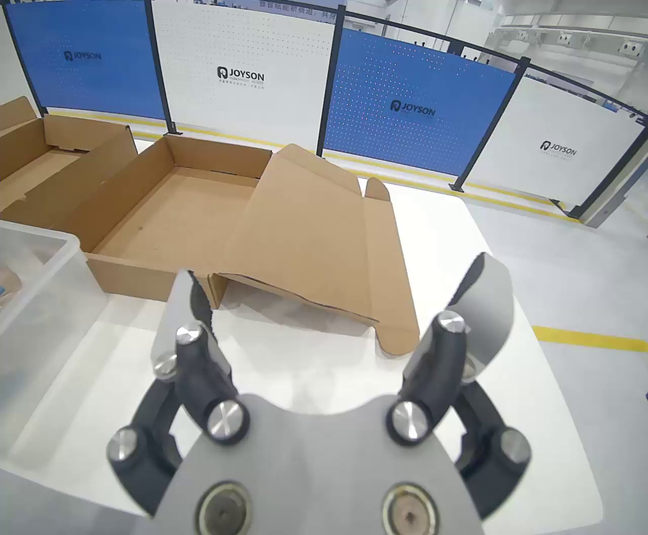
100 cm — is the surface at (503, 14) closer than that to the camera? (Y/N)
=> N
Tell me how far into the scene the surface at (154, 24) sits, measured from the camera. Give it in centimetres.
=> 175
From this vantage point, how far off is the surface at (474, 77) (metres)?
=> 1.82
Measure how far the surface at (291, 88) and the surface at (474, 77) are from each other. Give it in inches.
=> 59
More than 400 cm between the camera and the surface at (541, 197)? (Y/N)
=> N
